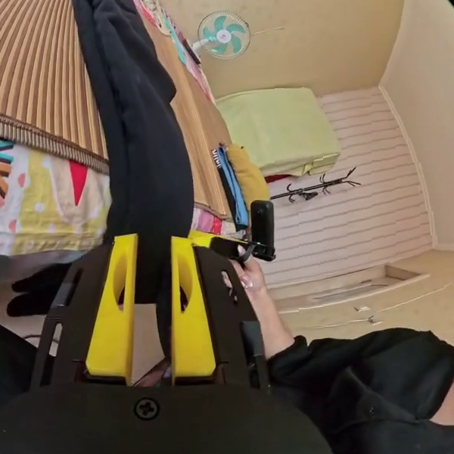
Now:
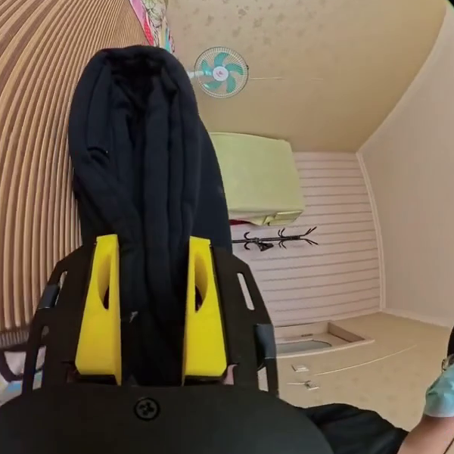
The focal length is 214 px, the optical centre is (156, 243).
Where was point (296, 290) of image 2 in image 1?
[349, 235]
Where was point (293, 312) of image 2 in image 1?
[350, 259]
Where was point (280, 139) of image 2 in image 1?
[301, 87]
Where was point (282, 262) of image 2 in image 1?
[330, 209]
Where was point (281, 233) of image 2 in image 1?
[322, 179]
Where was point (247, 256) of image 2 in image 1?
[294, 208]
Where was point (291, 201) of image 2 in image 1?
[325, 145]
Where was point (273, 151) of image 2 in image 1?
[296, 100]
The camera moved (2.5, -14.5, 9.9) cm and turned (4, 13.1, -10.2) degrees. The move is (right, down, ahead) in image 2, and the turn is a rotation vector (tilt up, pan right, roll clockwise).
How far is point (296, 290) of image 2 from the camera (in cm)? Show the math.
Same point in image 1: (349, 235)
Lens distortion: too large to triangulate
Estimated depth ~ 217.2 cm
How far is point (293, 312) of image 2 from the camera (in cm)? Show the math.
Same point in image 1: (350, 259)
Lens distortion: too large to triangulate
Estimated depth ~ 215.6 cm
